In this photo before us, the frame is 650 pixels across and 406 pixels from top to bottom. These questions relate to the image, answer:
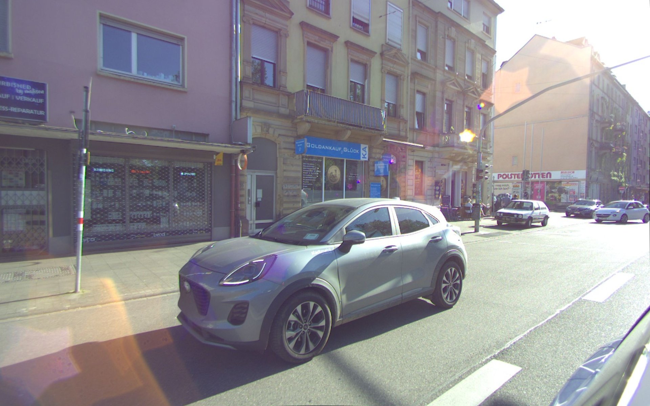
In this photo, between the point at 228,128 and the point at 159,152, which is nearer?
the point at 159,152

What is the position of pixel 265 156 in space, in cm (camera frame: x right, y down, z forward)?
(-202, -150, 1244)

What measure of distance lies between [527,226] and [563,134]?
3375 centimetres

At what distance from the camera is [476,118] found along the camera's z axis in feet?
71.2

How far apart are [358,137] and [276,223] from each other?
437 inches

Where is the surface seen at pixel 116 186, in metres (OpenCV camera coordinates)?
(-5.43, -0.32, 8.96)

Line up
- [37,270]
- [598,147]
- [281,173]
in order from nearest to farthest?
1. [37,270]
2. [281,173]
3. [598,147]

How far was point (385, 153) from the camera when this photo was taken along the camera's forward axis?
54.6ft

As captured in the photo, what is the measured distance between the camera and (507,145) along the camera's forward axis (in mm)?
48563

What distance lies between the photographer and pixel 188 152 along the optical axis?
10.1m

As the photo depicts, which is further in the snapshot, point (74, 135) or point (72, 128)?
point (74, 135)

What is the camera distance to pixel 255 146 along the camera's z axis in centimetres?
1022

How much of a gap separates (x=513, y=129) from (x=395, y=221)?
2044 inches

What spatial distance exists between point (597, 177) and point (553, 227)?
34.4 m

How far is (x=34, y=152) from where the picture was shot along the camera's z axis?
27.9 feet

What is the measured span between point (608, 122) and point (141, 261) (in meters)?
56.2

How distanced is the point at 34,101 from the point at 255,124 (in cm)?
605

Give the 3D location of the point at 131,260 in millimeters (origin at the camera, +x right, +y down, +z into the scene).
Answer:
(-4375, 1356, 7786)

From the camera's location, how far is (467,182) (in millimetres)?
22085

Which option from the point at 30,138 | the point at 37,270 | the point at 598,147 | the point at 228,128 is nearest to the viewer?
the point at 37,270

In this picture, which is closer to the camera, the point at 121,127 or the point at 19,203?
the point at 19,203

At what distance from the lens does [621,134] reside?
50304 mm

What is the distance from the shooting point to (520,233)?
577 inches
